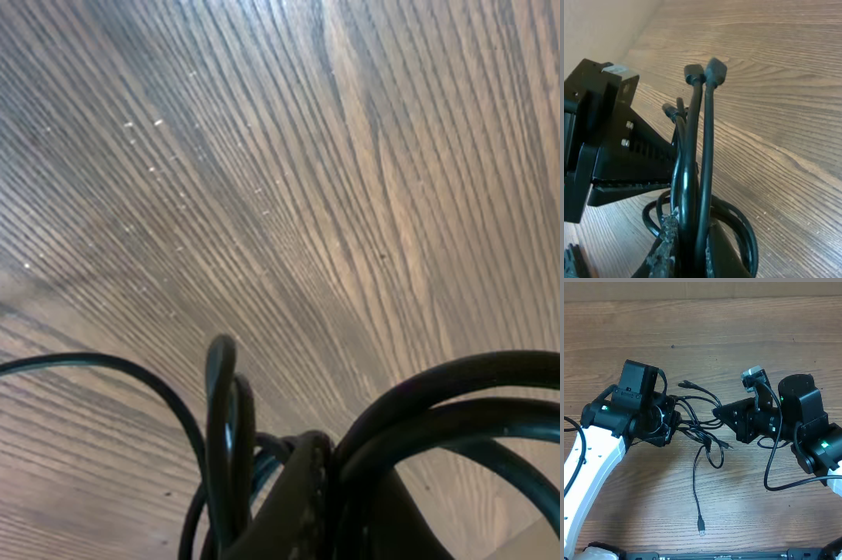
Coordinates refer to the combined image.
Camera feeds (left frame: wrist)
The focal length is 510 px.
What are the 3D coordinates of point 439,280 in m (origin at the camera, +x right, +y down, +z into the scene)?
(0.105, 0.001, 0.322)

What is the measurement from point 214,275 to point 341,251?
0.229 ft

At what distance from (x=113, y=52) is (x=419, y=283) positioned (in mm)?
213

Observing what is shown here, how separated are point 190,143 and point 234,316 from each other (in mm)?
100

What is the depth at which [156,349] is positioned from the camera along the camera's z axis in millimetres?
273

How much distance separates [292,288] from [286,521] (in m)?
0.220

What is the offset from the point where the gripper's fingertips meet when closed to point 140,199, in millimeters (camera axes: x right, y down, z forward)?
(-69, -67, 125)

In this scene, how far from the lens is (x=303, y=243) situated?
264mm

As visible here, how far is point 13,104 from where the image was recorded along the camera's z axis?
18.4 centimetres

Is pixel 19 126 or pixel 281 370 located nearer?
pixel 19 126

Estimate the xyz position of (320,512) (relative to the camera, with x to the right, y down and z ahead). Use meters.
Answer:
(0.006, 0.032, 0.069)

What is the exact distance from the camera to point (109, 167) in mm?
207

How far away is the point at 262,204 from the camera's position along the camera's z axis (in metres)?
0.241

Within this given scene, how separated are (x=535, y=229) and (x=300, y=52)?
214 millimetres

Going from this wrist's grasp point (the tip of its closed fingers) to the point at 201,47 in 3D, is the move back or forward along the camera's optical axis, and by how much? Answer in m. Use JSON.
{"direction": "forward", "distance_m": 0.097}

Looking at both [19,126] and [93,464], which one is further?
[93,464]

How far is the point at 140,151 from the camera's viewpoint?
20.7 centimetres

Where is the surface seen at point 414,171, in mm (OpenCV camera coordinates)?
(71, -57, 260)

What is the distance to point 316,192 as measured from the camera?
0.247 meters

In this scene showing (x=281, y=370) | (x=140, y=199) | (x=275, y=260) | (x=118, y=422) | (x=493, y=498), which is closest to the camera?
(x=140, y=199)

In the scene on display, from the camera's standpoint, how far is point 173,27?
18.4 centimetres

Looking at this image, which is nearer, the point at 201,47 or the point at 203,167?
the point at 201,47

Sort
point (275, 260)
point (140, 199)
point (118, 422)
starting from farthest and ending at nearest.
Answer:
point (118, 422) > point (275, 260) > point (140, 199)

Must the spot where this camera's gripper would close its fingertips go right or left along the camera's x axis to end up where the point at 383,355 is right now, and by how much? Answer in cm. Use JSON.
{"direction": "right", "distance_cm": 6.1}

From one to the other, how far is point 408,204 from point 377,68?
0.080 metres

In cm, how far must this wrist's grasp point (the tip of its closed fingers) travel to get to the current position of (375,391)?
28.9

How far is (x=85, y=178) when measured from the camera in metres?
0.207
